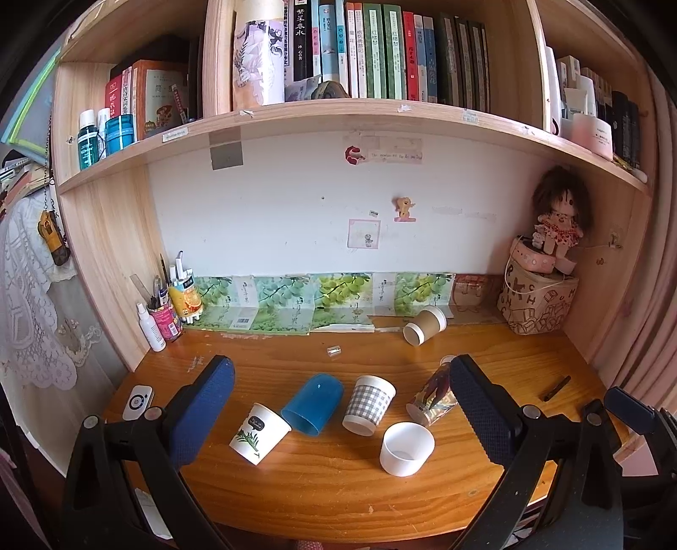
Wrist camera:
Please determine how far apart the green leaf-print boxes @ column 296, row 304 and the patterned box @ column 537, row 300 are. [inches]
24.3 inches
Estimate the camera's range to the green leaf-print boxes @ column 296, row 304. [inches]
26.8 inches
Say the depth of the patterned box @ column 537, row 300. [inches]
19.2 inches
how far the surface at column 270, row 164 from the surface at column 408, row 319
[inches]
19.3 inches
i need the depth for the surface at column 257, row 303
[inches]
27.0 inches
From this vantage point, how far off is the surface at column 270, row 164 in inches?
20.0 inches
